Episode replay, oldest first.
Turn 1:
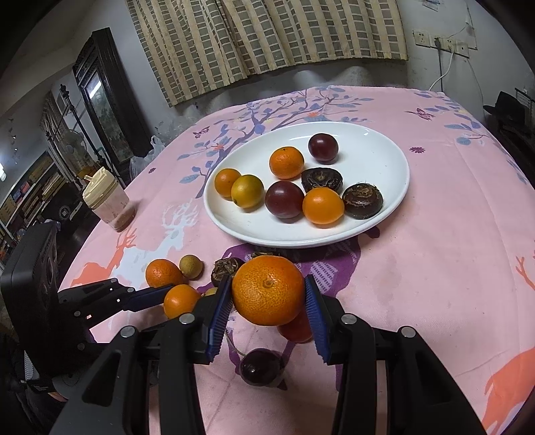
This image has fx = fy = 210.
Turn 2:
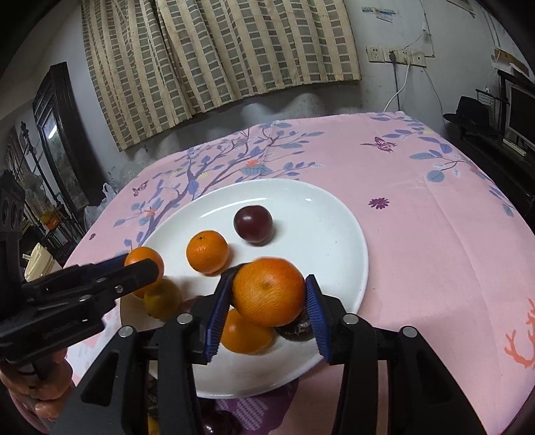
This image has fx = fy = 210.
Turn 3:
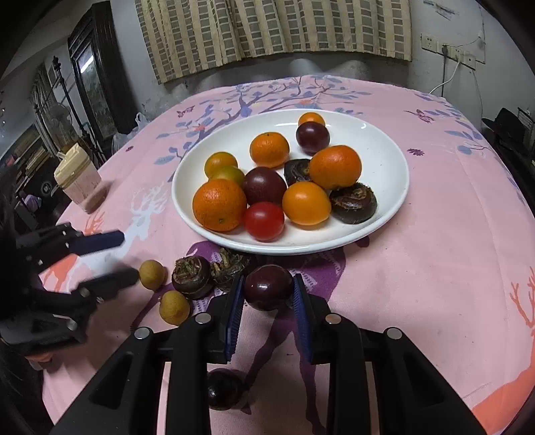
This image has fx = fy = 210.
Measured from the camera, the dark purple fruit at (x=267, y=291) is 4.2 inches away.
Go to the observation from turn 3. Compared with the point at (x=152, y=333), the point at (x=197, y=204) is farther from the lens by 3.4 inches.
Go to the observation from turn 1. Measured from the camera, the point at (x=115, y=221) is 13.0 inches away.
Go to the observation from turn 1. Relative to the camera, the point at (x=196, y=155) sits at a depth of 17.9 inches.
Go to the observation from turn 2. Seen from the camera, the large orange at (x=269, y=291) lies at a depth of 4.1 inches.
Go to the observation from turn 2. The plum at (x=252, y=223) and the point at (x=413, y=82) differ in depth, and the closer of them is the plum at (x=252, y=223).
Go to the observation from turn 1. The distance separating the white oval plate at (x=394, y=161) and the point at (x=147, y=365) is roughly 11.4 inches.
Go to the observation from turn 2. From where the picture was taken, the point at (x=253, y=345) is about 4.9 inches away.
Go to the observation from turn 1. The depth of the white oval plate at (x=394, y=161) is 8.2 inches.
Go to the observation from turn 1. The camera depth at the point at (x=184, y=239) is 10.3 inches.
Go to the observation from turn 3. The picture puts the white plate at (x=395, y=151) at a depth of 7.3 inches.
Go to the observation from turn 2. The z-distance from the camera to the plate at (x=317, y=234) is 8.3 inches.
